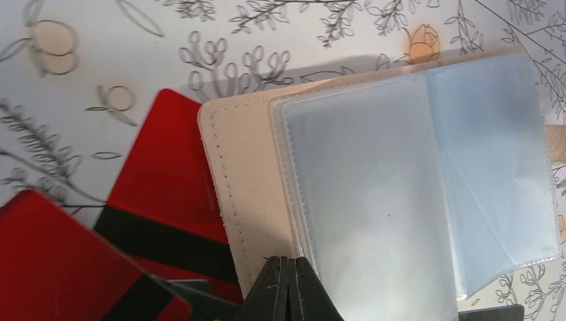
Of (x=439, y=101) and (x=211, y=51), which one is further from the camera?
(x=439, y=101)

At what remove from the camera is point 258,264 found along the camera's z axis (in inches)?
3.70

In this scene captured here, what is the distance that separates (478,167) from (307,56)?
0.273 feet

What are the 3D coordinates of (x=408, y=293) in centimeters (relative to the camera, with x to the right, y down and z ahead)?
(4.6, 4.9, 11.1)

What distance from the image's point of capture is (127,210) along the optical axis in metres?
0.084

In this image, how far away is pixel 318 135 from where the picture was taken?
0.317ft

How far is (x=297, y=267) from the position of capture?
0.081 meters

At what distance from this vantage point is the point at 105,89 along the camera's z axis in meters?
0.082

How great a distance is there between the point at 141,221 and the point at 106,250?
11 mm

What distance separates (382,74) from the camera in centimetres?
11.1

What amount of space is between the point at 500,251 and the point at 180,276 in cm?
13.1

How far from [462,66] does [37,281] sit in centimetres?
15.5

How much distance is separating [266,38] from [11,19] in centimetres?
6.6

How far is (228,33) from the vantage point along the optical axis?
9.4 centimetres

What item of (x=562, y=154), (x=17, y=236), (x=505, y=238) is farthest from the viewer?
(x=562, y=154)

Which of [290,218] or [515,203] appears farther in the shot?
[515,203]

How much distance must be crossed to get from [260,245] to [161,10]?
7.5 centimetres

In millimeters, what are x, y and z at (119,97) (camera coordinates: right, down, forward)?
(-45, -17, 83)

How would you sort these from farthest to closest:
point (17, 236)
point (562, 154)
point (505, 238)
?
1. point (562, 154)
2. point (505, 238)
3. point (17, 236)

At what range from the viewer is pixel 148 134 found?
0.086 metres

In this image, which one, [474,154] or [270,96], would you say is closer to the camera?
[270,96]

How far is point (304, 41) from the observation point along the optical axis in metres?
0.105

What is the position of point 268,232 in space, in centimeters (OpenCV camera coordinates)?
(-0.4, 2.2, 9.4)
